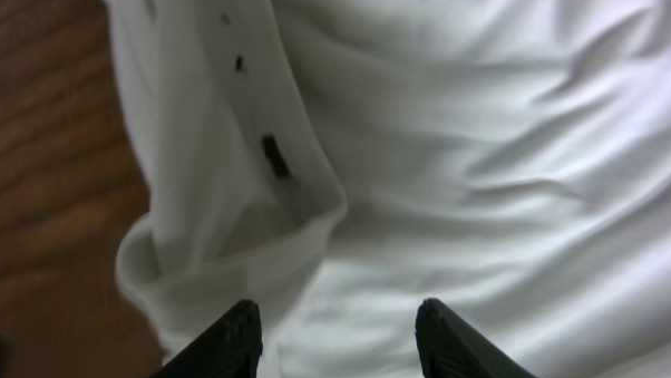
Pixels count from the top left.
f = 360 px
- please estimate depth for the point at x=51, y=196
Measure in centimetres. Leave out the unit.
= 14.1
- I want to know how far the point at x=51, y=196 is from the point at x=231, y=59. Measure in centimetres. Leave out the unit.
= 9.2
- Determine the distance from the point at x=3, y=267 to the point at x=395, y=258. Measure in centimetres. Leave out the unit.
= 15.8
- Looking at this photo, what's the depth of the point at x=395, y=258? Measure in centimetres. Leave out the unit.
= 12.6
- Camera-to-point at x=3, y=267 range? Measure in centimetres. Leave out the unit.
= 14.8
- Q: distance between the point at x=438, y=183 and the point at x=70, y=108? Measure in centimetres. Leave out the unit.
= 13.7
